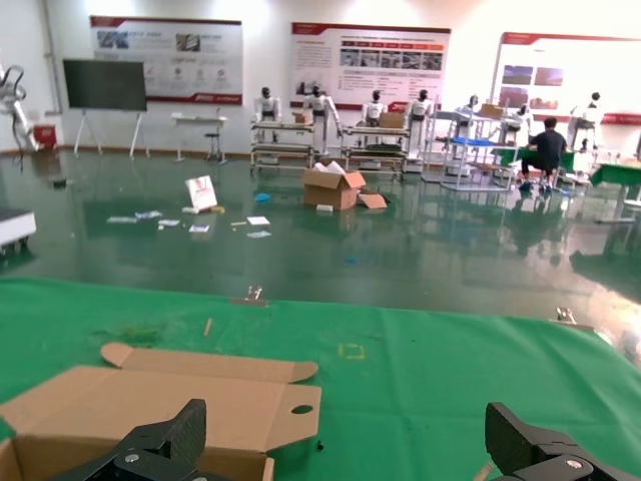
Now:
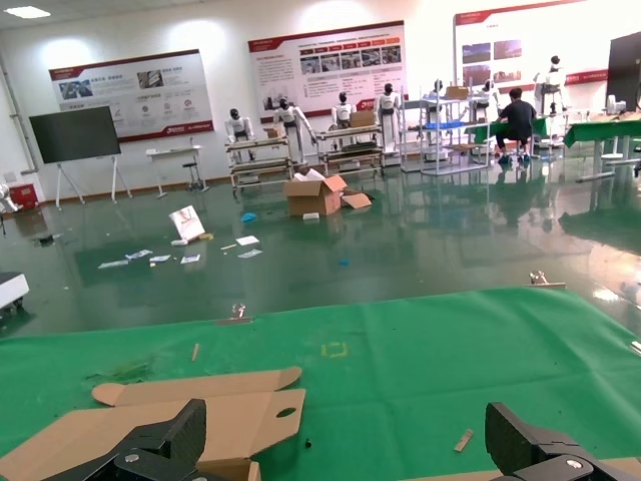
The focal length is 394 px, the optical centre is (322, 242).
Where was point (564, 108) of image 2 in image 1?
[595, 146]
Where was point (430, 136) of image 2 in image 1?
[455, 150]
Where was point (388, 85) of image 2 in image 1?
[423, 91]
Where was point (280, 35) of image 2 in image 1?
[325, 22]
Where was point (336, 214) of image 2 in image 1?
[349, 211]
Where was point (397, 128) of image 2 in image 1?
[424, 136]
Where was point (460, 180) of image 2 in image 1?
[477, 199]
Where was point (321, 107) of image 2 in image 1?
[352, 101]
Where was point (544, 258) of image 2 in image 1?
[549, 292]
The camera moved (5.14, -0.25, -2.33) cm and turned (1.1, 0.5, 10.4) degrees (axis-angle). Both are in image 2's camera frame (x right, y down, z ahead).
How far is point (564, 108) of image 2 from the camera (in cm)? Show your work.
Same point in image 1: (595, 146)
Lens distortion: small
With the camera's turn undone = (595, 146) rotated by (-1.1, -0.5, -10.4) degrees = (568, 108)
Shift in x = 568 - 564 = 4 px, too small to triangulate
Estimated depth ≈ 618.4 cm
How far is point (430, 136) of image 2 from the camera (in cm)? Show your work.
Same point in image 1: (455, 150)
Lens distortion: small
With the camera's turn undone = (455, 150) rotated by (-1.1, -0.5, -10.4) degrees = (433, 136)
Shift in x = 433 - 430 = 3 px, too small to triangulate
Estimated depth ≈ 648.8 cm
